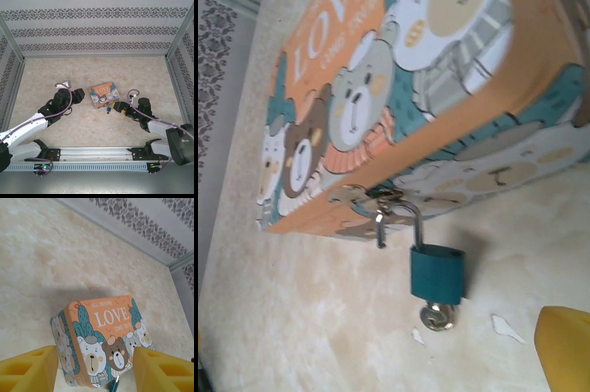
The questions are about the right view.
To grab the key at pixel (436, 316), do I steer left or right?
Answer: right
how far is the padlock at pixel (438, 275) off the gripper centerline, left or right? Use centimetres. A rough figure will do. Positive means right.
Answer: 3
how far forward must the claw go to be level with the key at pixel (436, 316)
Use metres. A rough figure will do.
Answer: 0.05
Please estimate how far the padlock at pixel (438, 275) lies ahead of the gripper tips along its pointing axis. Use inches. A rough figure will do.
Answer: 2
